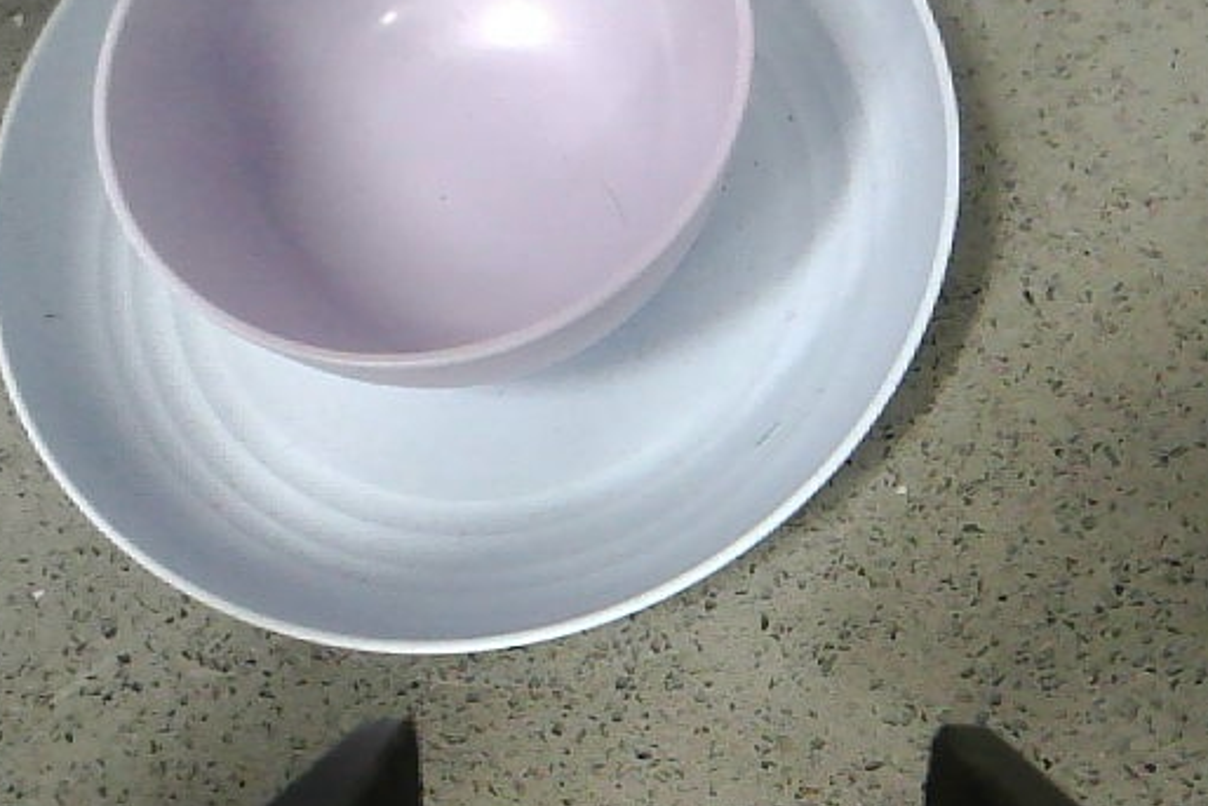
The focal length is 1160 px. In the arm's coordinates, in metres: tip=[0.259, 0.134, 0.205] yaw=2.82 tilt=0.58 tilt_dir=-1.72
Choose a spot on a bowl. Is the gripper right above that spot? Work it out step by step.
Bowl: at (414, 189)
Going straight down, the gripper lands at: (730, 776)
Error right in the image ≈ -0.078 m
Error up in the image ≈ 0.140 m
Image right, in the arm's axes = (cos(yaw), sin(yaw)) = (cos(2.82), sin(2.82)) = (-0.949, 0.316)
Image up, in the arm's axes = (-sin(yaw), cos(yaw)) = (-0.316, -0.949)
Move = error right · image right + error up · image up = -0.078 · (-0.949, 0.316) + 0.140 · (-0.316, -0.949) = (0.030, -0.158) m
Goal = tip + move = (0.259, 0.134) + (0.030, -0.158) = (0.289, -0.024) m
Distance to move = √(0.030² + (-0.158)²) = 0.161 m
Lined up (within 0.02 m)? 0.161 ≥ 0.02, so no
